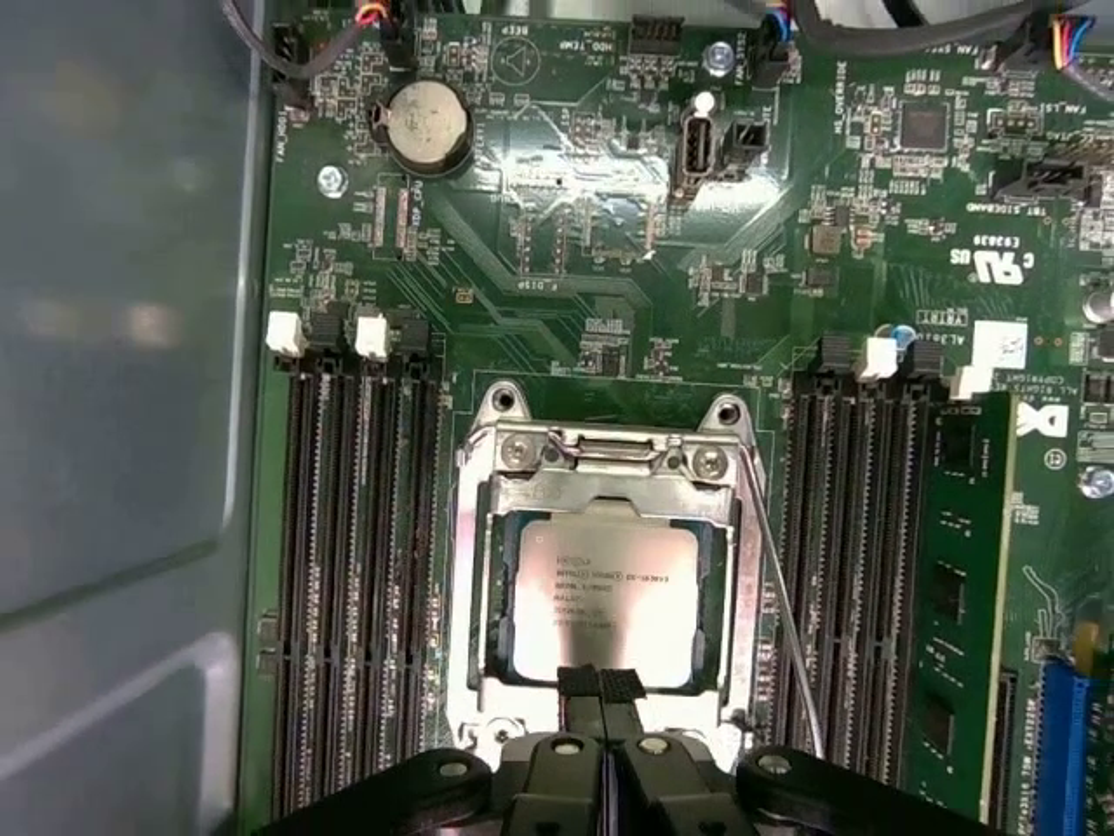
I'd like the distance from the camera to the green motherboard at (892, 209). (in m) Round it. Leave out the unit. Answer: 0.17
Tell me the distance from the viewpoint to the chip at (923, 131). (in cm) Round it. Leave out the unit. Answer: 17
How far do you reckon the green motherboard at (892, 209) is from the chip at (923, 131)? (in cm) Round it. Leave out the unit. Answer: 2
